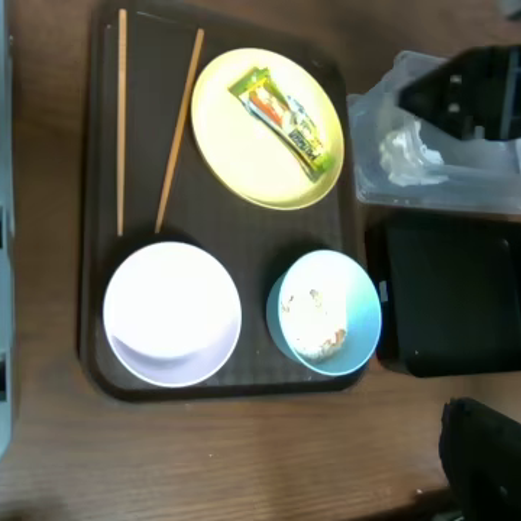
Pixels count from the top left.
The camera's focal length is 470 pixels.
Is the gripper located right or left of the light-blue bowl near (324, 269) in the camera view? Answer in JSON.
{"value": "left"}
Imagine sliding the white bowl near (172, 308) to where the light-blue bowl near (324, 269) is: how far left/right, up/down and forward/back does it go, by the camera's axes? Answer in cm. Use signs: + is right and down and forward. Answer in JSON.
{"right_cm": 15.3, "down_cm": -3.5, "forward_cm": 5.6}
